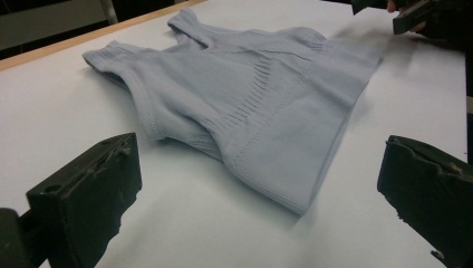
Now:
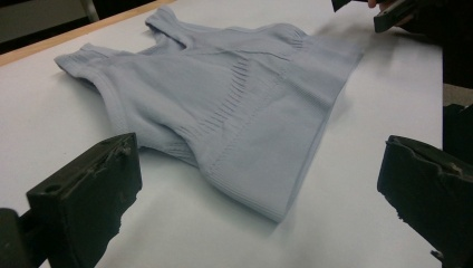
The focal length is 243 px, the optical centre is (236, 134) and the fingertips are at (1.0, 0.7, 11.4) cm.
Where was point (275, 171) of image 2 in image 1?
[298, 166]
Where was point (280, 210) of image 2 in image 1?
[303, 203]
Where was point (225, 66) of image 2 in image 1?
[248, 64]
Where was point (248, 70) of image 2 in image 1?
[270, 69]
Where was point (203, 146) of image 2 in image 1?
[227, 139]
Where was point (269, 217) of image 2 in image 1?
[292, 209]
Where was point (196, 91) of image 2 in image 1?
[220, 86]
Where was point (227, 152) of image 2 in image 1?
[250, 145]
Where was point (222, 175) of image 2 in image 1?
[246, 167]
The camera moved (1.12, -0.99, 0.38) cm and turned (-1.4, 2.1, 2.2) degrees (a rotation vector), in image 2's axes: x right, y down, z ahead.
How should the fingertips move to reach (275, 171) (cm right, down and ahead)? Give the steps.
Match in image 1: (298, 166)
Lens distortion: small
Without the rotation = (298, 166) rotated by (1.4, -2.1, -2.2) degrees = (289, 158)
Shift in x = 289 - 275 = 14 px
Pixels from centre = 289 - 236 = 53 px
Depth = (focal length * move right - pixels from centre * move ahead) / shift = (243 * 1.12 - 53 * 0.38) / 14 = (272.16 - 20.14) / 14 = 252.02 / 14 = 18.0 cm
Right of the camera = (x - centre x) * depth / focal length = (275 - 236) * 18.0 / 243 = 2.9 cm
Down from the camera = (y - centre y) * depth / focal length = (171 - 134) * 18.0 / 243 = 2.7 cm
From the fingertips = (right, down, depth) - fingertips = (2.9, 2.7, 18.0) - (1.0, 0.7, 11.4) = (1.9, 2.0, 6.6) cm
Between the fingers? no
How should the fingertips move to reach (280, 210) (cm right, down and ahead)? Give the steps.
Match in image 1: (303, 203)
Lens distortion: small
Without the rotation = (303, 203) rotated by (1.4, -2.1, -2.2) degrees = (296, 194)
Shift in x = 296 - 280 = 16 px
Pixels from centre = 296 - 236 = 60 px
Depth = (focal length * move right - pixels from centre * move ahead) / shift = (243 * 1.12 - 60 * 0.38) / 16 = (272.16 - 22.8) / 16 = 249.36 / 16 = 15.6 cm
Right of the camera = (x - centre x) * depth / focal length = (280 - 236) * 15.6 / 243 = 2.8 cm
Down from the camera = (y - centre y) * depth / focal length = (210 - 134) * 15.6 / 243 = 4.9 cm
From the fingertips = (right, down, depth) - fingertips = (2.8, 4.9, 15.6) - (1.0, 0.7, 11.4) = (1.8, 4.2, 4.2) cm
Between the fingers? no
